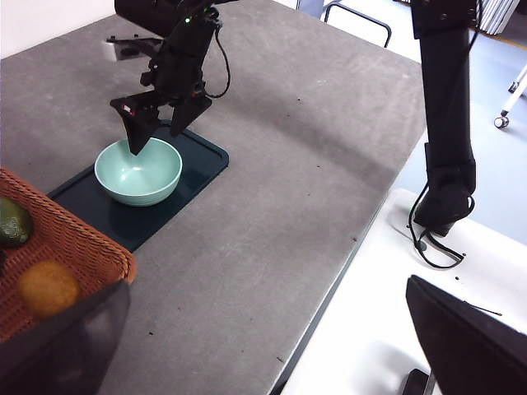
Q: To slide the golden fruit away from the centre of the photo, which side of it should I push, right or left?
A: right
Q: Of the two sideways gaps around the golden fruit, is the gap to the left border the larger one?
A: no
